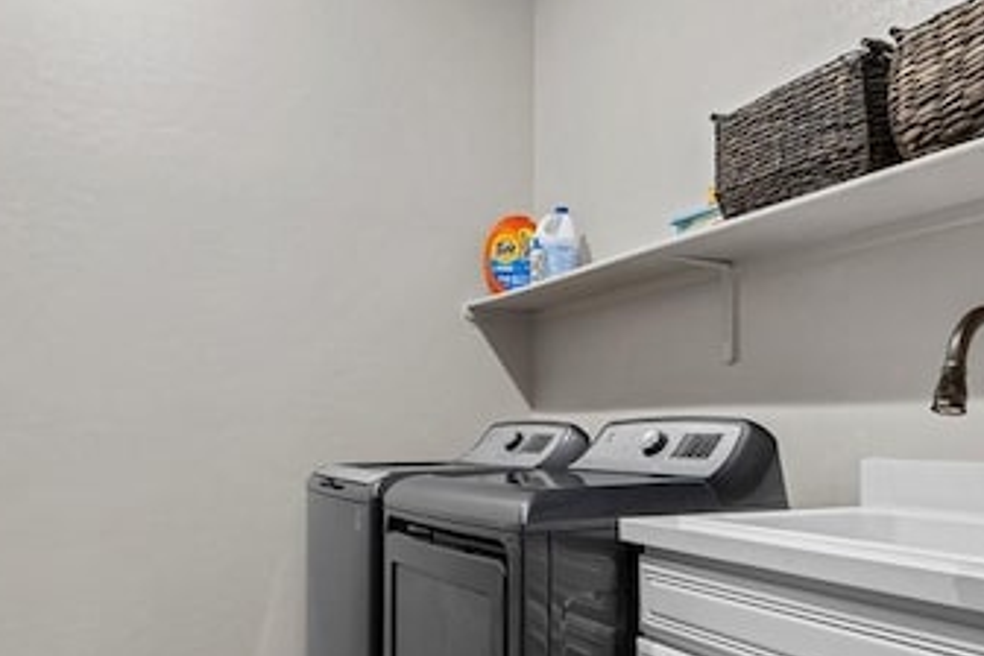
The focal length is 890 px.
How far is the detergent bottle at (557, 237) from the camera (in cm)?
262.1
